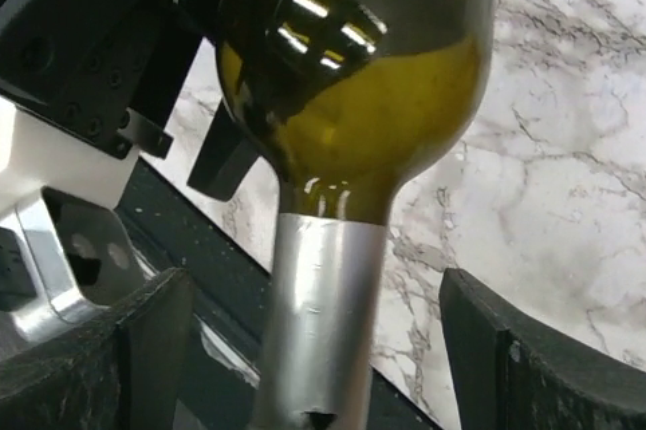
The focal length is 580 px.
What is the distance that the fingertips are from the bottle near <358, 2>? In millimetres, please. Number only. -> 68
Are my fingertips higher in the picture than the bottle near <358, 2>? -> no
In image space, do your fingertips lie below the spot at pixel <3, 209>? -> yes
